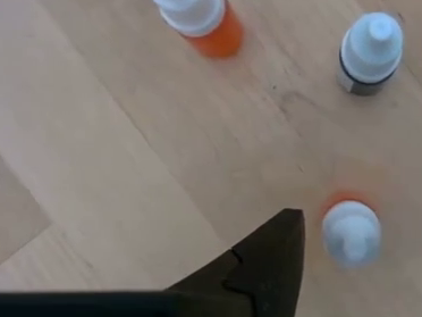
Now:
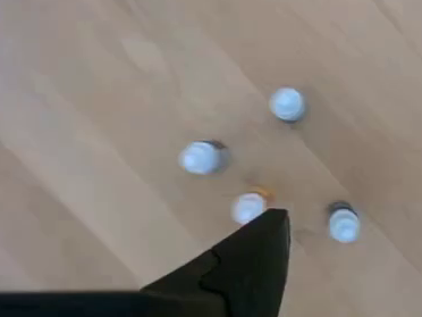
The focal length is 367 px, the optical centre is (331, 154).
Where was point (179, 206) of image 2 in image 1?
[85, 33]
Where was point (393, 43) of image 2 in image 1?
out of view
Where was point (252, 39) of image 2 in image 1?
out of view
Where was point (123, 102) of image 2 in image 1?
out of view
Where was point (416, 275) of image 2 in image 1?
out of view
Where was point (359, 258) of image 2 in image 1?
[390, 149]
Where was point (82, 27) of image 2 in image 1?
out of view
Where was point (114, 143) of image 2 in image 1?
out of view
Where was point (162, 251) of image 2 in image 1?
[48, 110]
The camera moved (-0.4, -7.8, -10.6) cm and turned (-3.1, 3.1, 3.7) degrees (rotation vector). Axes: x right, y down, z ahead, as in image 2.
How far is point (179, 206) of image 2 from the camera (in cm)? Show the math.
Same point in image 1: (85, 33)
Lens distortion: small
Without the rotation = (85, 33) rotated by (3.1, -3.1, -3.7) degrees = (41, 23)
Shift in y = 23 - 206 = -183 px
Pixels from centre = 23 - 154 = -131 px
Depth = (focal length * move down - pixels from centre * move ahead) / shift = (367 * (-7.8) - (-131) * (-10.6)) / (-183) = (-2862.6 - 1388.6) / (-183) = -4251.2 / (-183) = 23.2 cm
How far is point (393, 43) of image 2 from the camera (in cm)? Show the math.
Same point in image 1: out of view, so can't triangulate
Depth: about 23.5 cm
